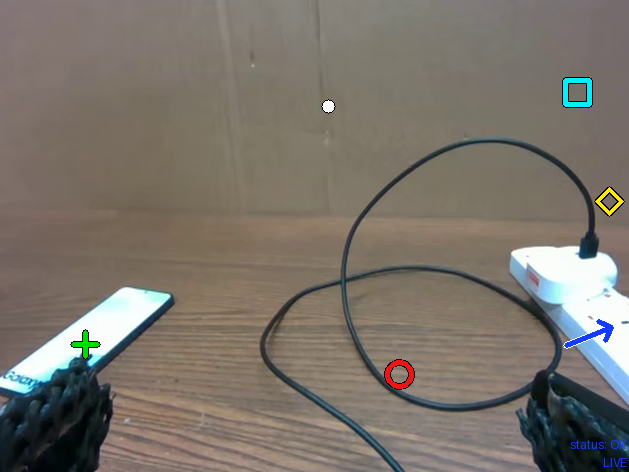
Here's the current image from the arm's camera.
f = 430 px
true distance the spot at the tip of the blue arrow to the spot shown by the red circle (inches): 6.8
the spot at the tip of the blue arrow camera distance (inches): 13.1
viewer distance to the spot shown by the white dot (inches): 23.5
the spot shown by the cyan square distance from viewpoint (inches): 20.1
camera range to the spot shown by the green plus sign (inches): 16.0
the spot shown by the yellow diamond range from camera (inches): 21.6
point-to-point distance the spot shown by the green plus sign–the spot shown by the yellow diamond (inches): 25.2
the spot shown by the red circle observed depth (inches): 13.6
